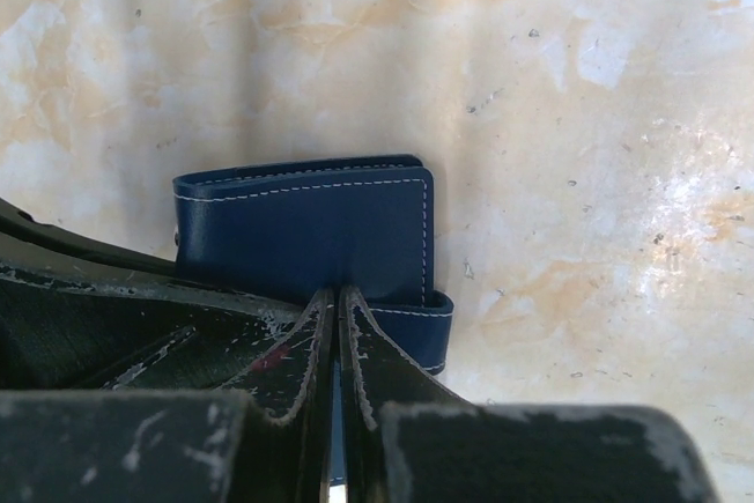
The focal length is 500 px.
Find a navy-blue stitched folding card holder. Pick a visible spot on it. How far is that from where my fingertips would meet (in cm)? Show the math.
Where the fingertips would meet: at (337, 298), depth ≈ 14.9 cm
Navy-blue stitched folding card holder: at (297, 228), depth ≈ 14.1 cm
Forward = object depth - fingertip depth = 14.1 - 14.9 = -0.8 cm
Right of the fingertips ≈ -1.1 cm
Down from the fingertips ≈ -2.1 cm
Total distance = √(forward² + right² + down²) = √((-0.8)² + (-1.1)² + (-2.1)²) = 2.5 cm
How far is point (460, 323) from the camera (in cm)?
16.3
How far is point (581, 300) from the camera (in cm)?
15.1
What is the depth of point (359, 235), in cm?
14.6
